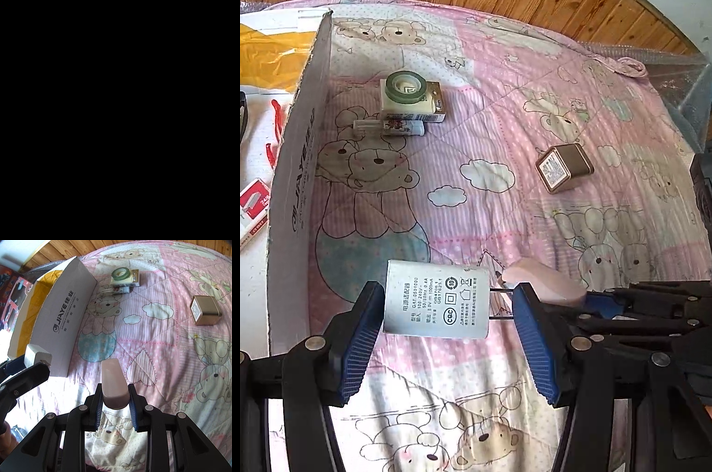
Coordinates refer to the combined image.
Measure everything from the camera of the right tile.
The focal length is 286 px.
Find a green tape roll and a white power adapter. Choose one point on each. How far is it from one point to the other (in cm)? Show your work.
Green tape roll: pixel (405, 86), depth: about 30.8 cm
White power adapter: pixel (436, 307), depth: about 10.4 cm
Gap across the image: about 19.0 cm
Depth gap = 30.8 - 10.4 = 20.4 cm
Total distance = sqrt(gap across the image^2 + depth gap^2) = sqrt(19.0^2 + 20.4^2) = 27.9 cm
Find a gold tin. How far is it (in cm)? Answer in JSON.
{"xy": [564, 168], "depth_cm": 31.3}
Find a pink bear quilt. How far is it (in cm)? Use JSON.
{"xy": [495, 223], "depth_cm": 30.3}
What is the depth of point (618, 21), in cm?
49.4
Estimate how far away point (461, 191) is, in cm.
30.3
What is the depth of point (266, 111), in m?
0.272
